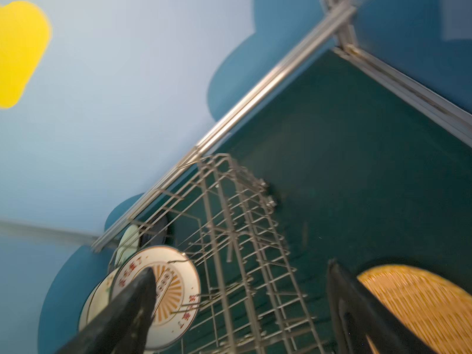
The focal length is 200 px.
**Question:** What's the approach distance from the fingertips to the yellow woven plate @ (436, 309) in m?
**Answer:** 0.082

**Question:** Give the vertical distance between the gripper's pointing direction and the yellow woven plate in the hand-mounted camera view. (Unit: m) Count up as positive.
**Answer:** -0.183

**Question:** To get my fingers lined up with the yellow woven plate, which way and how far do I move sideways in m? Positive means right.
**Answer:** 0.255

